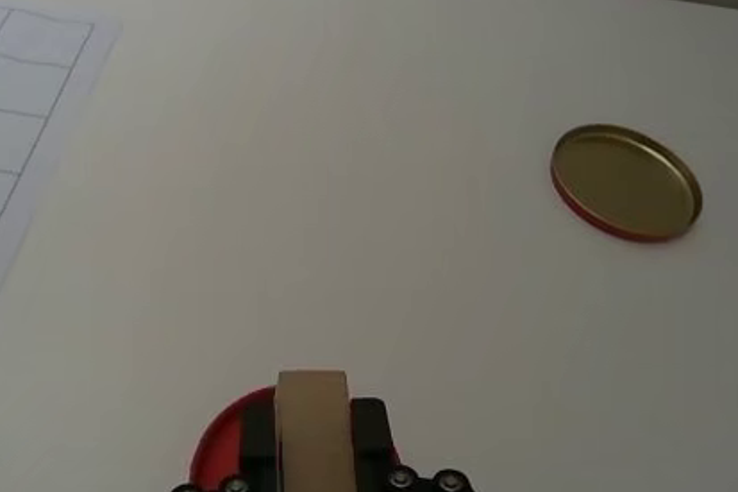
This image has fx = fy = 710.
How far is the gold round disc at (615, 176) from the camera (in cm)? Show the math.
Real size ≈ 6.6 cm
Edge pixels: (558, 142), (692, 223)
Apparent size = sqrt((692 - 558)^2 + (223 - 142)^2) = 157 px
Depth = focal length * real size / apparent size = 710 * 6.6 / 157 = 29.8 cm
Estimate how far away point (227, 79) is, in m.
0.321
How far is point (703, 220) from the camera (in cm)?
31.0
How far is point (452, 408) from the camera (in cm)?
24.2
